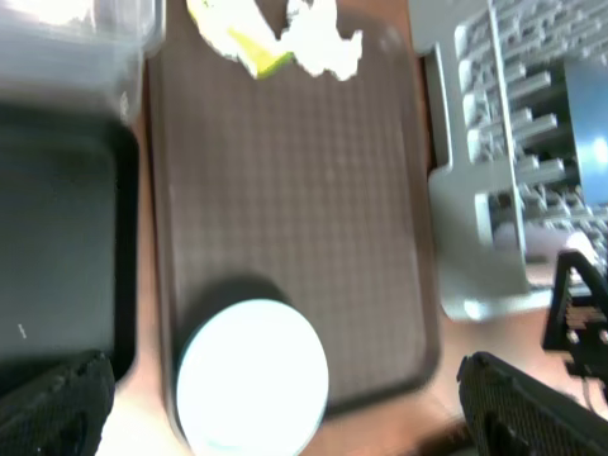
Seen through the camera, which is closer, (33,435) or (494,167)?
(33,435)

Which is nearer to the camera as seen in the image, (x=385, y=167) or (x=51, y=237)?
(x=51, y=237)

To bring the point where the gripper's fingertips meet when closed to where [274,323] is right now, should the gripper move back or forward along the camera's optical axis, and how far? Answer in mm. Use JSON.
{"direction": "forward", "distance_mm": 230}

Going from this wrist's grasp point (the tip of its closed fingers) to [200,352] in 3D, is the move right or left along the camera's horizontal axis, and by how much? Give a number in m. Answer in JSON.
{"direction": "left", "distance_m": 0.070}

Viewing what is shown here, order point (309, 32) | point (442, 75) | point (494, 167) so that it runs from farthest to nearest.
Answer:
point (442, 75) > point (494, 167) > point (309, 32)

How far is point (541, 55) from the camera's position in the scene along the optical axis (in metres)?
0.54

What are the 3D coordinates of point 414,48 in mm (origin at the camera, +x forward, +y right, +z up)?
(506, 135, 219)

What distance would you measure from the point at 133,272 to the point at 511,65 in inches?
21.81

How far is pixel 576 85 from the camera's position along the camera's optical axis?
19.45 inches

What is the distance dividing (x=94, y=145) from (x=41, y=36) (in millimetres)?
95

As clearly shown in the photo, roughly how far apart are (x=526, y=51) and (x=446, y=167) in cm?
23.0

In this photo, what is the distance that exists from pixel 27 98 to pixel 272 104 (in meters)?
0.20

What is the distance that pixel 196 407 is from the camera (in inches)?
11.80

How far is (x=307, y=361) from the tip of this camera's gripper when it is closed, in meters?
0.25

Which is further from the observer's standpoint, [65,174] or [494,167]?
[494,167]

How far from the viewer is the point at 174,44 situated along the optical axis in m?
0.34

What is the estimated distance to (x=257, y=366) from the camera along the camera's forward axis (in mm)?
334

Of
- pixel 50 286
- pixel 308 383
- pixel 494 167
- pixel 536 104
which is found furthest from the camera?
pixel 536 104

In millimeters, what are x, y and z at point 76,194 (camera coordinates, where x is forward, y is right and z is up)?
(288, -164, 24)

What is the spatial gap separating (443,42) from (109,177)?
393 millimetres

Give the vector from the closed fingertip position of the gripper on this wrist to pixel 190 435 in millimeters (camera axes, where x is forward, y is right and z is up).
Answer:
(189, -75, -112)

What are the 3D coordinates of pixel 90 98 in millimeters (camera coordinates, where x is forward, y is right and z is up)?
(297, -159, 97)

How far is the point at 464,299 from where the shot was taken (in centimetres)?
45.6

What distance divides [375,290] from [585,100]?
337mm

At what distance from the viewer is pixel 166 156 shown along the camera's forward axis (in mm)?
328

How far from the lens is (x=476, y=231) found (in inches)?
17.45

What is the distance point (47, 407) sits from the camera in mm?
72
